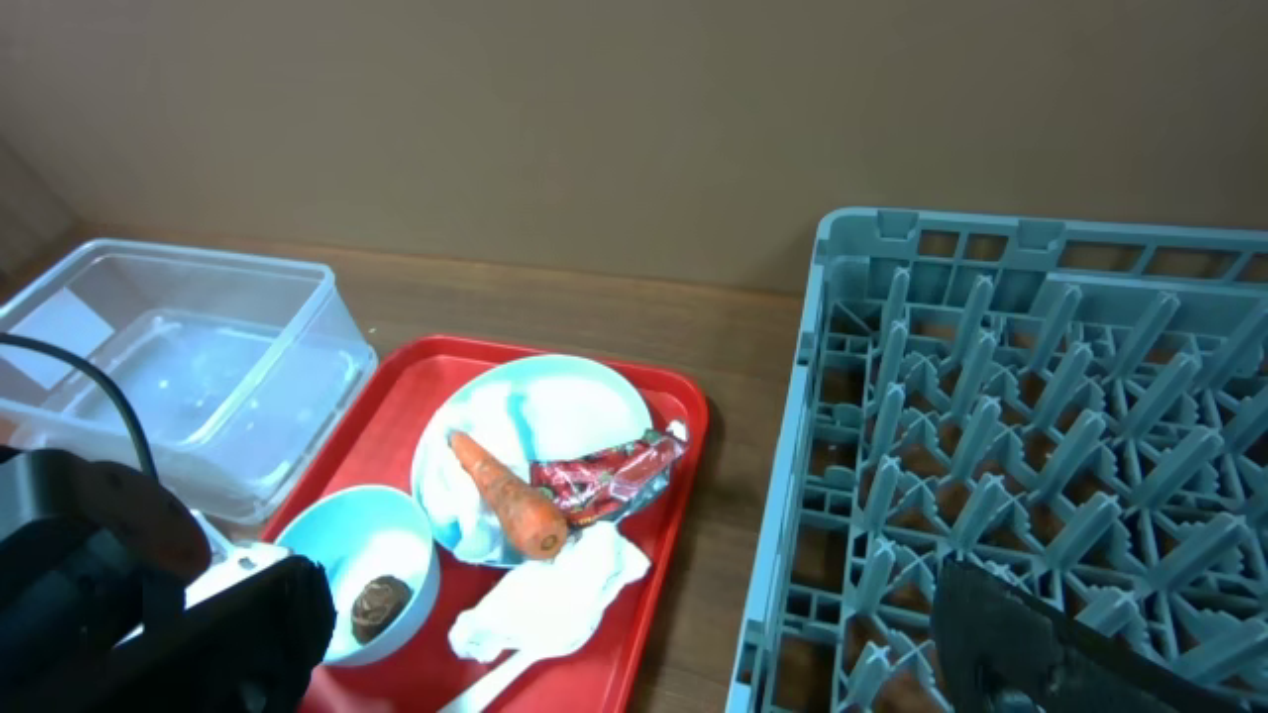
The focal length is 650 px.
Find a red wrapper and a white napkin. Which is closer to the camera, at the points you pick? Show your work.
Red wrapper: pixel (601, 486), depth ≈ 43.6 cm
White napkin: pixel (539, 612), depth ≈ 38.8 cm
Comparison: 38.8 < 43.6
Answer: white napkin
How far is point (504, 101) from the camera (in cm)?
50.9
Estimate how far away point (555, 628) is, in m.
0.38
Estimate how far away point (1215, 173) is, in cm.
39.0
